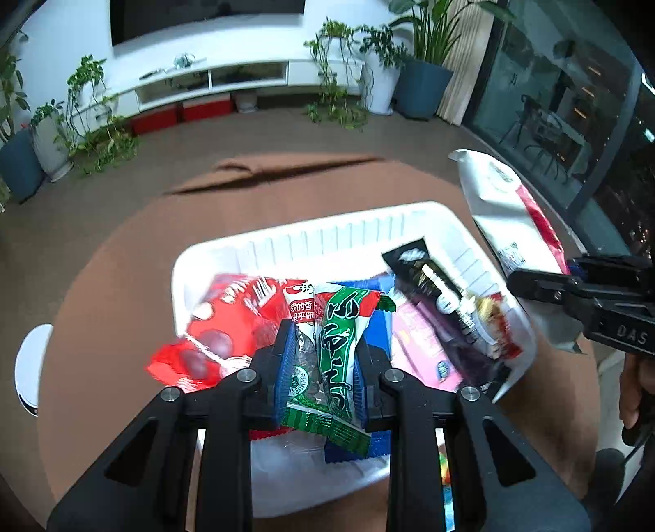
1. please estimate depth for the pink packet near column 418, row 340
0.185 m
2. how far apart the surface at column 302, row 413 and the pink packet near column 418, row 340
0.120 m
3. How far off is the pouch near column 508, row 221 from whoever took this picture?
0.129 m
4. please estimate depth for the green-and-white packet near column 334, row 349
0.099 m
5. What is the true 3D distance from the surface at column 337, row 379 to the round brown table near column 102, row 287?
0.279 m
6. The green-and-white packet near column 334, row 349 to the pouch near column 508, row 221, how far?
0.132 m
